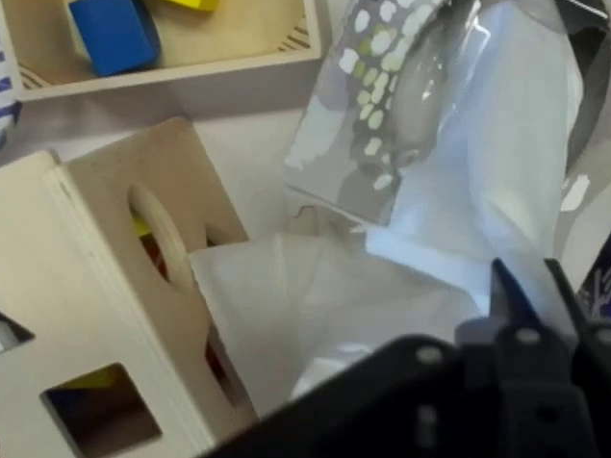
Can you see whether pixel (368,152) or pixel (309,218) is farther from the camera? pixel (309,218)
which one is more distant pixel (389,101) or pixel (13,452) pixel (13,452)
Find the distance between pixel (542,401) and the camera. 0.097 metres
How far into the scene is pixel (383,181), counting from the camera? 0.229 metres
Looking at this photo, what's the depth of pixel (11,330)? 0.270 metres
What is the distance between pixel (368,152) and pixel (389,101), measured point to point? 0.018 metres
From pixel (383,181), how far is pixel (11,330)? 0.146 metres
